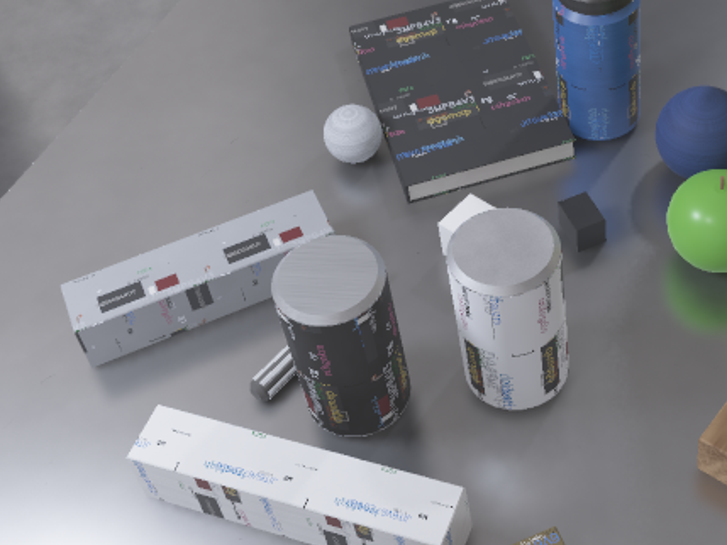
the spot at column 163, row 253 distance from lens: 91.8 cm
the box at column 188, row 280 distance from lens: 89.9 cm
the spot at column 546, row 476 distance from lens: 81.1 cm
the spot at column 160, row 315 distance from lens: 90.4 cm
